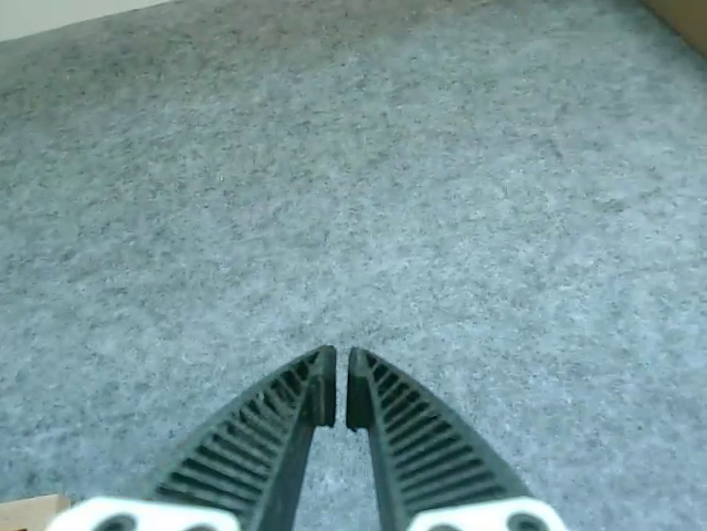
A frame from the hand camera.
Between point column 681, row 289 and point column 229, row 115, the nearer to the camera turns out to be point column 681, row 289.
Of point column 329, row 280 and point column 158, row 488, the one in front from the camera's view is point column 158, row 488.
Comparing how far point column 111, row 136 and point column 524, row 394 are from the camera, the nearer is point column 524, row 394.
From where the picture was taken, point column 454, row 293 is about 21.6 cm away.
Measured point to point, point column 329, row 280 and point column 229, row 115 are 12.9 cm apart.
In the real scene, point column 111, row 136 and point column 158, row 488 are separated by 26.1 cm, point to point.
